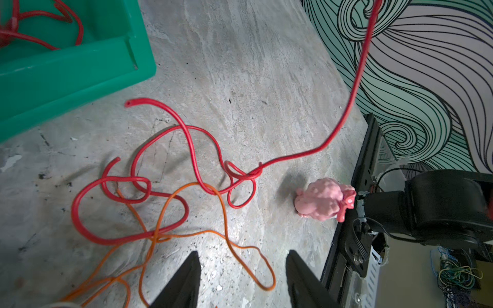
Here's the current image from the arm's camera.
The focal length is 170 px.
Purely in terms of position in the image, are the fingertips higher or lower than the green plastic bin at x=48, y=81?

Lower

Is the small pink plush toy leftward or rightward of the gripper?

Right

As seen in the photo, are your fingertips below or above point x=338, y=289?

Above

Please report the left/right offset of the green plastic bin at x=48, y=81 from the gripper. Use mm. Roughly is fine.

104 mm left

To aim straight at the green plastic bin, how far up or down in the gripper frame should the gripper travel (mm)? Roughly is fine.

81 mm up

